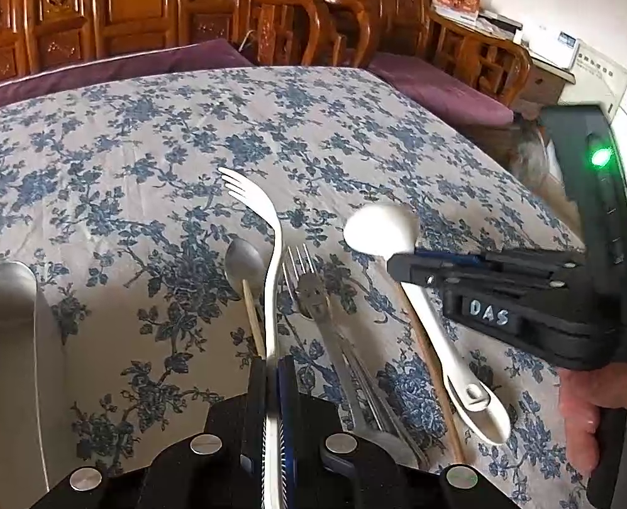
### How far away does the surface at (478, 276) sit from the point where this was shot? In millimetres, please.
178 millimetres

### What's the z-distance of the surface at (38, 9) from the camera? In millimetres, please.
759 millimetres

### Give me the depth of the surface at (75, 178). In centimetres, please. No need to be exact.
33 centimetres

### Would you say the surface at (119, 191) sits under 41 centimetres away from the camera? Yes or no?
Yes

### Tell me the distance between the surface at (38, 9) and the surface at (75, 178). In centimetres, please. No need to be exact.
98 centimetres

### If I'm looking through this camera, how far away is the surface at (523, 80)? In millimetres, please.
1081 millimetres

